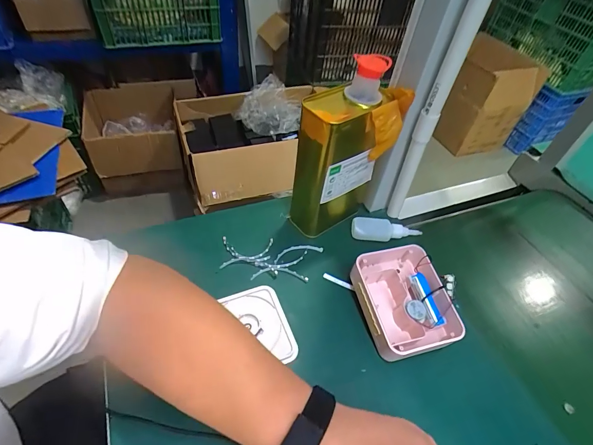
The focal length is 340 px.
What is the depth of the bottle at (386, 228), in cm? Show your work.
Edge pixels: (351, 228), (421, 232)
Physical size ≈ 10.9 cm
Apparent size = √((421 - 351)² + (232 - 228)²) = 70 px
Distance = focal length × physical size / apparent size = 340 × 10.9 / 70 = 52.9 cm
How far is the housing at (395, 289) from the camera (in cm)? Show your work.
Edge pixels: (385, 249), (425, 352)
Physical size ≈ 14.1 cm
Apparent size = √((425 - 385)² + (352 - 249)²) = 110 px
Distance = focal length × physical size / apparent size = 340 × 14.1 / 110 = 43.6 cm
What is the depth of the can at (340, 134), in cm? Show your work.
Edge pixels: (357, 54), (313, 236)
Physical size ≈ 25.7 cm
Apparent size = √((357 - 313)² + (236 - 54)²) = 187 px
Distance = focal length × physical size / apparent size = 340 × 25.7 / 187 = 46.7 cm
